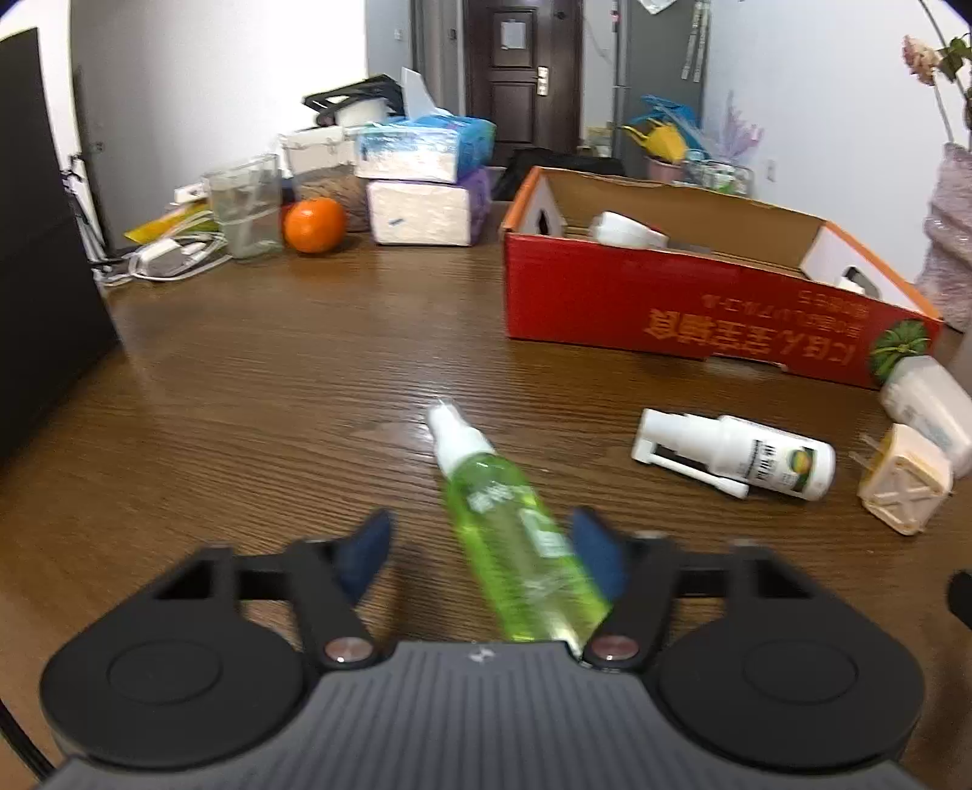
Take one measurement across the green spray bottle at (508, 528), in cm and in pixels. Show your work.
Real size ≈ 3.1 cm
Edge pixels: (466, 558), (544, 504)
Size in the image = √((544 - 466)² + (558 - 504)²) = 95 px
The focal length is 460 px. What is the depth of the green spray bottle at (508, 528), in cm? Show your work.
Depth = focal length × real size / size in the image = 460 × 3.1 / 95 = 15.0 cm
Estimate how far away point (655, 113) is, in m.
2.14
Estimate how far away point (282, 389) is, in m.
0.26
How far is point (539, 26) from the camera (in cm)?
327.3
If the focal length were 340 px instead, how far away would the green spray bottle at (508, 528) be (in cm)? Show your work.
Depth = focal length × real size / size in the image = 340 × 3.1 / 95 = 11.1 cm
